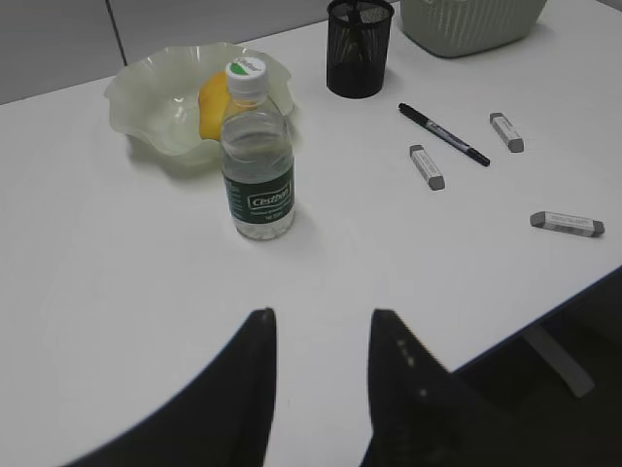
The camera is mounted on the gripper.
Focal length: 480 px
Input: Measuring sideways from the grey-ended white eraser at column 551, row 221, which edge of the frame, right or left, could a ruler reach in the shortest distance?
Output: right
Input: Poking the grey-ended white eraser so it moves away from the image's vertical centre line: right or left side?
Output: left
